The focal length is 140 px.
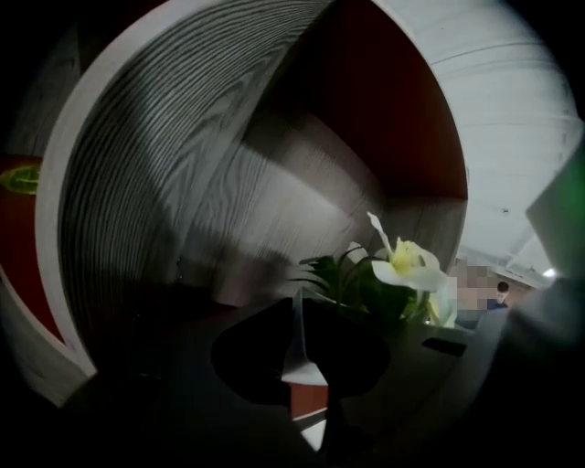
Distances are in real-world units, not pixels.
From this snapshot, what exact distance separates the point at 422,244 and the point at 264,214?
210 mm

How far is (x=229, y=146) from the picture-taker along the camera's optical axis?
0.119 meters

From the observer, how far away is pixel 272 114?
4.90 inches

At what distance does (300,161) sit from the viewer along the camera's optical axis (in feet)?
0.491

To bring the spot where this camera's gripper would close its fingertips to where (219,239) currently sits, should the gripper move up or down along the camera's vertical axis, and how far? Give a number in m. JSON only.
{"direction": "up", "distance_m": 0.047}

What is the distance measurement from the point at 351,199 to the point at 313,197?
2.56 inches

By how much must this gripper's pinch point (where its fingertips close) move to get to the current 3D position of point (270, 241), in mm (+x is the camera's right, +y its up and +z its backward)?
(-36, 44, -50)

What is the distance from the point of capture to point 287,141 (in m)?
0.138

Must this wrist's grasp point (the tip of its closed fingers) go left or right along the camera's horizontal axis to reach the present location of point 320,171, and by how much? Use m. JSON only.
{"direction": "right", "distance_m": 0.025}

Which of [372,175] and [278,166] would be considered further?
[372,175]

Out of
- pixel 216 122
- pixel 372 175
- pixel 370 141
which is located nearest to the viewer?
pixel 216 122

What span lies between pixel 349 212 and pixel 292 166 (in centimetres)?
10.8

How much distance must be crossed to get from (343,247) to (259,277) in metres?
0.132

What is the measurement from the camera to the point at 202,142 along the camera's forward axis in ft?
0.356

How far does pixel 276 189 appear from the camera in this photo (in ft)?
0.486

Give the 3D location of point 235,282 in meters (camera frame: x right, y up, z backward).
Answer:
(-0.071, -0.060, -0.154)

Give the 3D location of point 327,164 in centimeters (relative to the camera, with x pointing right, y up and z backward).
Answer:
(4.3, 8.9, -16.4)

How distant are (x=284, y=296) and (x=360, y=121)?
0.241 metres

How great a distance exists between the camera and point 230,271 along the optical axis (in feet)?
0.488

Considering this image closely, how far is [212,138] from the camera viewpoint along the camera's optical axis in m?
0.111

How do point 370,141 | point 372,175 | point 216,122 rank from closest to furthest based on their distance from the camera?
1. point 216,122
2. point 370,141
3. point 372,175

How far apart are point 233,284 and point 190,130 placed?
0.583 feet

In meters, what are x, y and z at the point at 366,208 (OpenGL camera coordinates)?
(0.118, 0.040, -0.210)

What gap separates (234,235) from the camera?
142 mm

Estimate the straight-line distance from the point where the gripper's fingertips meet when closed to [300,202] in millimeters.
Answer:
105
